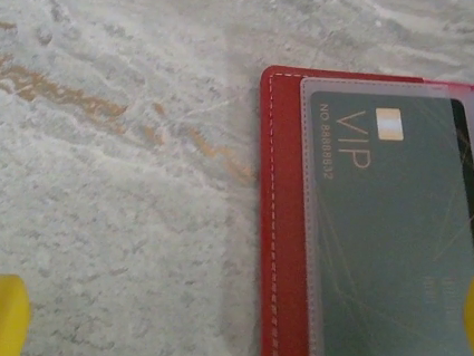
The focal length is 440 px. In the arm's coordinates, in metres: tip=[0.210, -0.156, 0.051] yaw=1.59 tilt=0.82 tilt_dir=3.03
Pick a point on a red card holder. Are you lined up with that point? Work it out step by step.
Red card holder: at (284, 313)
Where the gripper would land if lowered straight down: (227, 300)
Gap right in the image ≈ 0.016 m
Gap up in the image ≈ -0.003 m
Image right, in the arm's axes = (cos(yaw), sin(yaw)) = (cos(1.59), sin(1.59)) = (-0.019, 1.000)
Image up, in the arm's axes = (-sin(yaw), cos(yaw)) = (-1.000, -0.019)
Move = gap right × image right + gap up × image up = 0.016 × (-0.019, 1.000) + (-0.003) × (-1.000, -0.019) = (0.003, 0.016) m
New position = tip + move = (0.210, -0.156) + (0.003, 0.016) = (0.213, -0.140) m
Length of the move = √(0.003² + 0.016²) = 0.016 m
Lined up (within 0.02 m)? 0.016 < 0.02, so yes
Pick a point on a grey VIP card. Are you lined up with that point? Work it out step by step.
Grey VIP card: at (396, 247)
Where the gripper would land if lowered straight down: (227, 300)
Gap right in the image ≈ 0.050 m
Gap up in the image ≈ 0.015 m
Image right, in the arm's axes = (cos(yaw), sin(yaw)) = (cos(1.59), sin(1.59)) = (-0.019, 1.000)
Image up, in the arm's axes = (-sin(yaw), cos(yaw)) = (-1.000, -0.019)
Move = gap right × image right + gap up × image up = 0.050 × (-0.019, 1.000) + 0.015 × (-1.000, -0.019) = (-0.016, 0.050) m
New position = tip + move = (0.210, -0.156) + (-0.016, 0.050) = (0.194, -0.106) m
Length of the move = √((-0.016)² + 0.050²) = 0.052 m
Lined up (within 0.02 m)? 0.052 ≥ 0.02, so no
